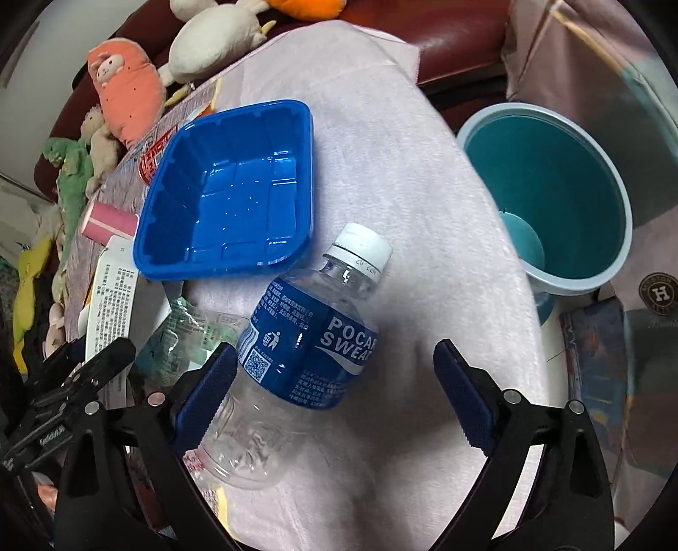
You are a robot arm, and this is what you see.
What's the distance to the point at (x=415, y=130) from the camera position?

0.179 m.

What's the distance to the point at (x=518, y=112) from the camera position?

0.217 m.

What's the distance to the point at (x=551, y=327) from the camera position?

0.472 m.

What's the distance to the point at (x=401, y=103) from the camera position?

0.191 m.

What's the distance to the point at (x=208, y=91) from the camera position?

0.351 m.

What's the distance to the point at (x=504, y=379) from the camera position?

0.119 m.

